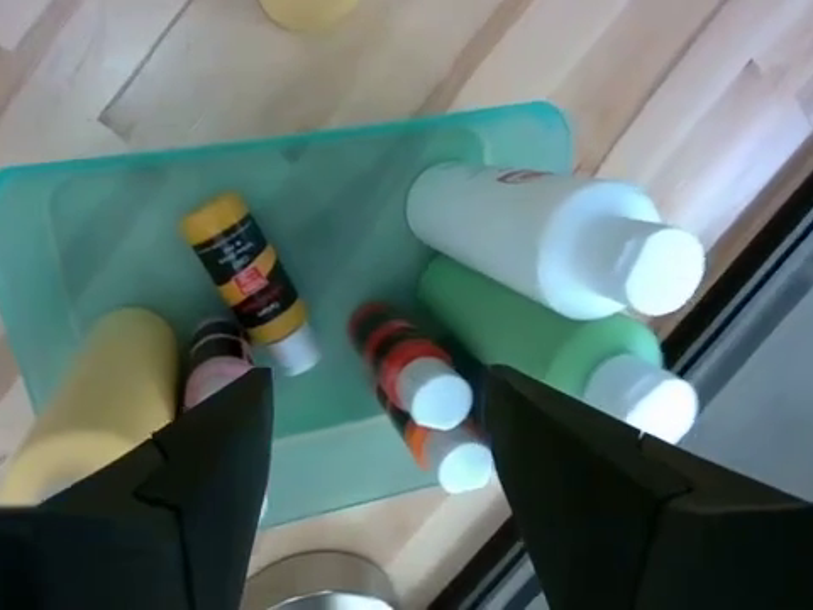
the white bottle near (544, 238) left/right of gripper = right
fingertip closer (the small yellow bottle near (251, 278) or the green bottle near (564, 346)) = green bottle
the white bottle near (544, 238) forward distance from tips along the approach axis (inches) = 3.1
Wrist image vertical direction from the gripper axis for the white bottle near (544, 238) = up
